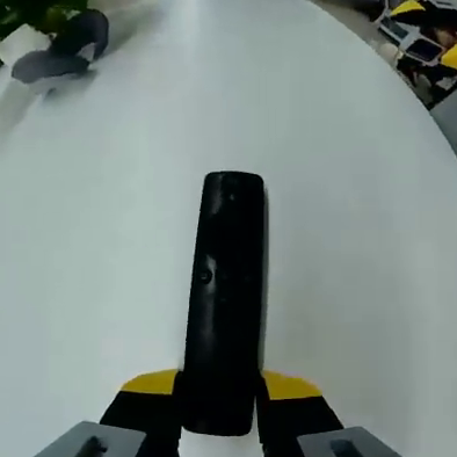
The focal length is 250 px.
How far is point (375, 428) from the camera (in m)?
0.10
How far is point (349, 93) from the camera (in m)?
0.19
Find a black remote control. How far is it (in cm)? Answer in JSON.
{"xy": [219, 377], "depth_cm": 10.1}
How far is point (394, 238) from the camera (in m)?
0.14
